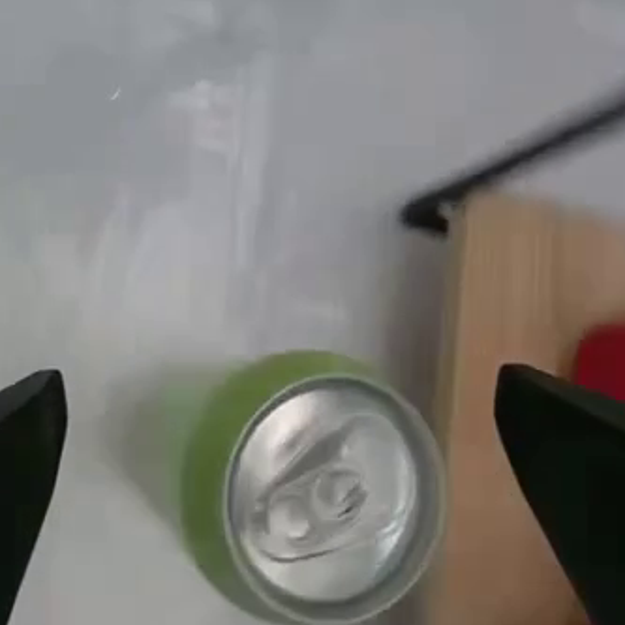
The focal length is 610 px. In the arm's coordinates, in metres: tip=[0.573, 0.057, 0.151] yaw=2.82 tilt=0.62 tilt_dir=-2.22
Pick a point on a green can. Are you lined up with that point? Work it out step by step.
Green can: pixel (310, 481)
Spot straight below the gripper: (238, 415)
Gap right in the image ≈ 0.017 m
Gap up in the image ≈ -0.015 m
Image right, in the arm's axes = (cos(yaw), sin(yaw)) = (cos(2.82), sin(2.82)) = (-0.949, 0.316)
Image up, in the arm's axes = (-sin(yaw), cos(yaw)) = (-0.316, -0.949)
Move = gap right · image right + gap up · image up = 0.017 · (-0.949, 0.316) + (-0.015) · (-0.316, -0.949) = (-0.011, 0.020) m
Target = tip + move = (0.573, 0.057) + (-0.011, 0.020) = (0.562, 0.077) m
Length of the move = √((-0.011)² + 0.020²) = 0.023 m
Lined up (within 0.02 m)? 0.023 ≥ 0.02, so no
